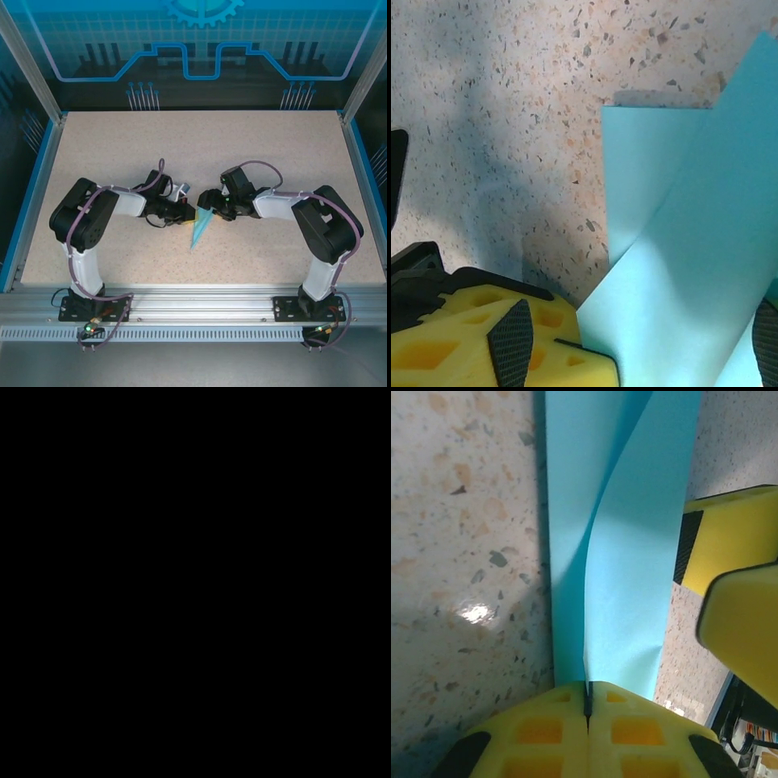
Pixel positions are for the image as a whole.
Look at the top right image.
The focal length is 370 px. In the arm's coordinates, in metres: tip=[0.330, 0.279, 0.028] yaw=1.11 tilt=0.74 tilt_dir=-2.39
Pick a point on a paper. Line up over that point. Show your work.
Paper: at (760, 167)
Going straight down, the gripper lands at: (671, 298)
Offset right in the image: about 0.023 m
Offset up in the image: about 0.039 m
Image right, in the arm's axes = (cos(yaw), sin(yaw)) = (cos(1.11), sin(1.11)) = (0.445, 0.896)
Image up, in the arm's axes = (-sin(yaw), cos(yaw)) = (-0.896, 0.445)
Move = offset right * image right + offset up * image up = 0.023 * (0.445, 0.896) + 0.039 * (-0.896, 0.445) = (-0.025, 0.038) m
New position = tip + move = (0.330, 0.279) + (-0.025, 0.038) = (0.305, 0.317) m
Length of the move = sqrt((-0.025)^2 + 0.038^2) = 0.045 m
Already lined up (within 0.02 m)? 0.045 >= 0.02, so no
